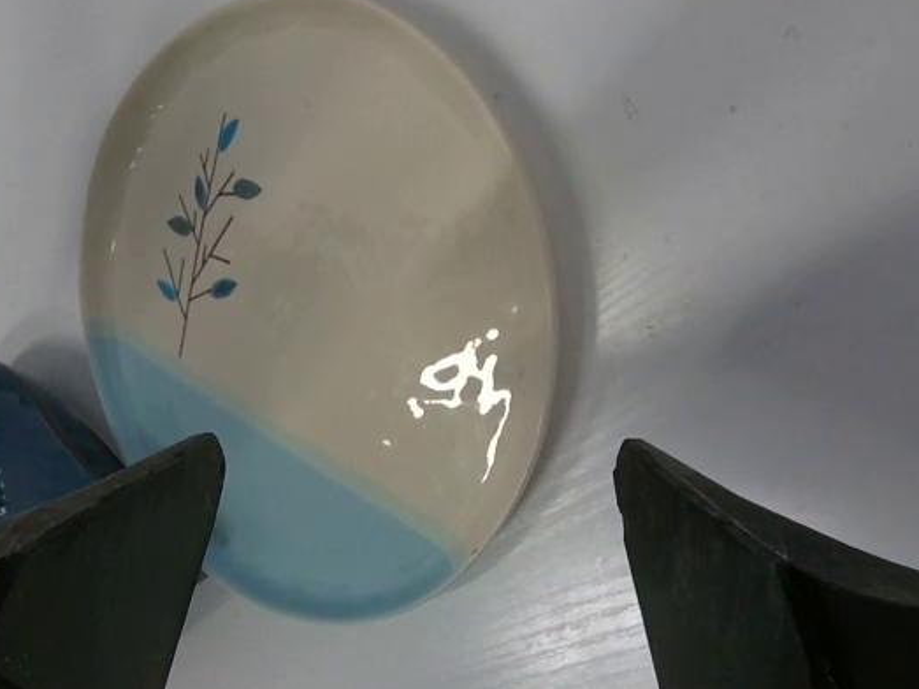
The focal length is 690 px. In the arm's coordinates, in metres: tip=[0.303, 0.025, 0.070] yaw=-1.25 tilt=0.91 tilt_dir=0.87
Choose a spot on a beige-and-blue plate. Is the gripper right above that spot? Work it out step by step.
Beige-and-blue plate: at (315, 275)
Going straight down, the gripper lands at: (528, 414)
Gap right in the picture ≈ -0.078 m
Gap up in the picture ≈ 0.039 m
Picture right, in the arm's axes = (cos(yaw), sin(yaw)) = (cos(-1.25), sin(-1.25)) = (0.315, -0.949)
Picture up, in the arm's axes = (-sin(yaw), cos(yaw)) = (0.949, 0.315)
Move = gap right · picture right + gap up · picture up = -0.078 · (0.315, -0.949) + 0.039 · (0.949, 0.315) = (0.012, 0.086) m
Target = tip + move = (0.303, 0.025) + (0.012, 0.086) = (0.315, 0.111) m
Length of the move = √(0.012² + 0.086²) = 0.087 m
Lined up (within 0.02 m)? 0.087 ≥ 0.02, so no
